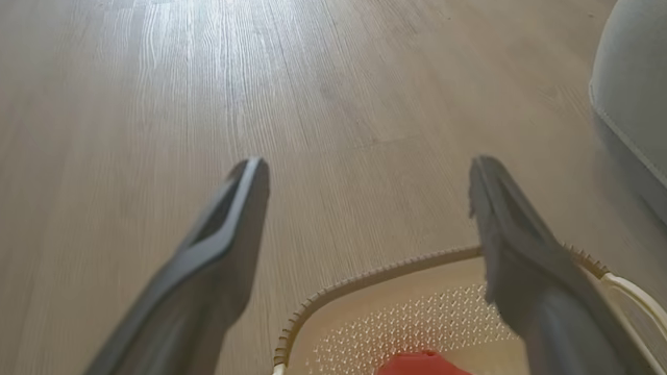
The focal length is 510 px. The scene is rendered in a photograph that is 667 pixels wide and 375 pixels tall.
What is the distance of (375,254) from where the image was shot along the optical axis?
25.51 inches

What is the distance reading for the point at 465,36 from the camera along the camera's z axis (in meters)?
0.981

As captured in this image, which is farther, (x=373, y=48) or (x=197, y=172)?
(x=373, y=48)

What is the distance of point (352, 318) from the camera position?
0.466 metres

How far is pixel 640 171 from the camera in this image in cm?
58.8

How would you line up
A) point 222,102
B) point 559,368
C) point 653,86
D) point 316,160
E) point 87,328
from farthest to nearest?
point 222,102 → point 316,160 → point 87,328 → point 653,86 → point 559,368

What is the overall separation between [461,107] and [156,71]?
22.36 inches

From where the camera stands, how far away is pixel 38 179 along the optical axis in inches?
31.54

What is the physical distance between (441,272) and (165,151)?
51.8cm

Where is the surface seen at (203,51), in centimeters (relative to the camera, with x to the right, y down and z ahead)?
(-25.6, -26.8, 100.9)

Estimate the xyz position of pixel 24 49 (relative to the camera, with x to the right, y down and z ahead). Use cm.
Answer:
(-63.4, -28.4, 107.1)

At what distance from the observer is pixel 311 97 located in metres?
0.881

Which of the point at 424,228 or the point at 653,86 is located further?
the point at 424,228

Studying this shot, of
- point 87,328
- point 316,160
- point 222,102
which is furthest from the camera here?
point 222,102

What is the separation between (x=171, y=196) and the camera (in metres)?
0.753

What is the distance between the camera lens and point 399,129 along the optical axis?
80.9cm

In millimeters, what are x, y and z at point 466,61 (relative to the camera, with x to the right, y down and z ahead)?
(248, -234, 925)

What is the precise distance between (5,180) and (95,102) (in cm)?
19.3

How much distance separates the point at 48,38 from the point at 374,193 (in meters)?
0.824

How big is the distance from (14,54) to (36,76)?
4.68 inches

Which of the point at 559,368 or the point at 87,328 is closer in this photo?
the point at 559,368

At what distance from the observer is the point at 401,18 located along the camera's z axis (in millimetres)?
1052

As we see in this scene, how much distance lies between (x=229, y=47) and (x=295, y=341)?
729 millimetres
